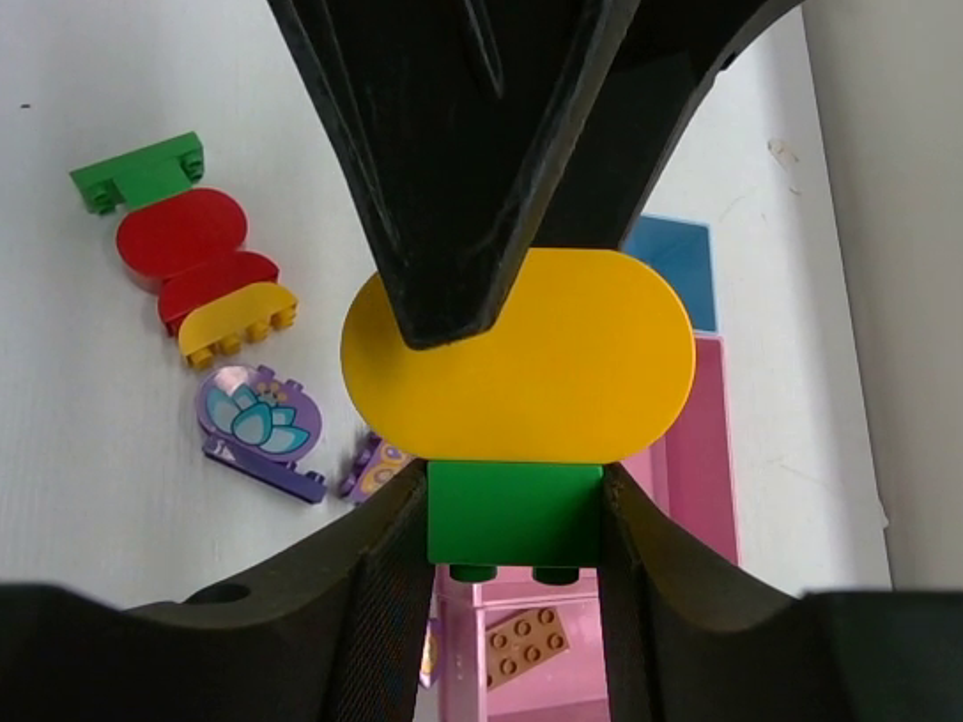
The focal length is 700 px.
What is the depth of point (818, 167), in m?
0.604
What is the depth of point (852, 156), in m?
0.594
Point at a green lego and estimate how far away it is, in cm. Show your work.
Location: (151, 174)
Endpoints: (83, 197), (202, 157)
Size in pixels = sqrt((202 - 83)^2 + (197 - 157)^2) = 126 px
Actual size ≈ 6.0 cm
Depth = focal length * actual size / size in pixels = 700 * 6.0 / 126 = 33.3 cm
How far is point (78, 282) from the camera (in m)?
0.357
